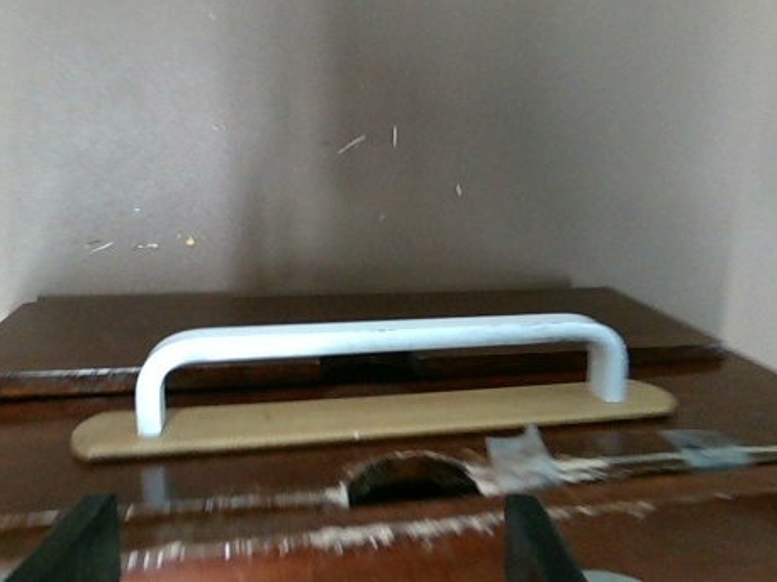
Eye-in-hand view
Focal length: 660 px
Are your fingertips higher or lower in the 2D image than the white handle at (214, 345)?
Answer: lower
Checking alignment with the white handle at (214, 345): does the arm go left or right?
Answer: left
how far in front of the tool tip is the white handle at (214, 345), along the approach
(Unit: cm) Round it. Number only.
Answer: 5
